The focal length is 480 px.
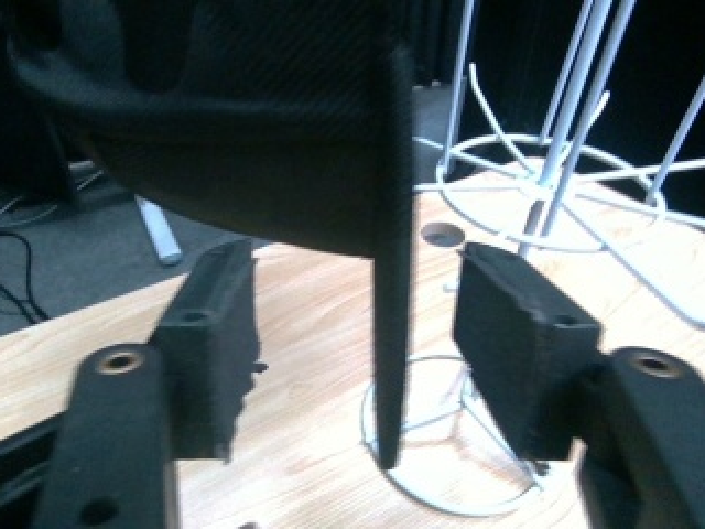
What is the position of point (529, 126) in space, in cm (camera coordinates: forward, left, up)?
(152.6, -54.5, 42.7)

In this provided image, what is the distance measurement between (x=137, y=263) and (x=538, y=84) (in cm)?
130.7

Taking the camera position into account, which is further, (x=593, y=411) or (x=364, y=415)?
(x=364, y=415)

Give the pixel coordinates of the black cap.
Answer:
[287, 133]

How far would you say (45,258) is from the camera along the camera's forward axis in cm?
141.5

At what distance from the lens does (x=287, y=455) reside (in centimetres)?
33.7

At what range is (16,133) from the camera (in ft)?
4.856

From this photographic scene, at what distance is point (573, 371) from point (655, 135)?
1253 mm

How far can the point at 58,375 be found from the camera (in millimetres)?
381

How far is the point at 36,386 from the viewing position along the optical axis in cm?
37.0

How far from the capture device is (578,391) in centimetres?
7.9

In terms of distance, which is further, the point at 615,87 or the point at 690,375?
the point at 615,87

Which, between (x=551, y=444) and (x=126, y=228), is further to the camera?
(x=126, y=228)

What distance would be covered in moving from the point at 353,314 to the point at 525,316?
1.216 feet

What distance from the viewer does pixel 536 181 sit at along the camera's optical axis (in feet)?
0.772

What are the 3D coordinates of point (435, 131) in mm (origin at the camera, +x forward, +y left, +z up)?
(2064, -345, 566)

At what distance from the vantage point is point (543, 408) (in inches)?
3.18

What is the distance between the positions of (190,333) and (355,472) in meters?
0.290
